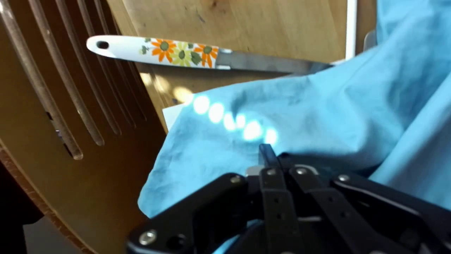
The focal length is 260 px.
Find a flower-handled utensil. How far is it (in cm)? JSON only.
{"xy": [150, 50], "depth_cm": 22.2}
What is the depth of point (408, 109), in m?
0.173
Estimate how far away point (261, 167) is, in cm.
14.6
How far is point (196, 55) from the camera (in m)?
0.229
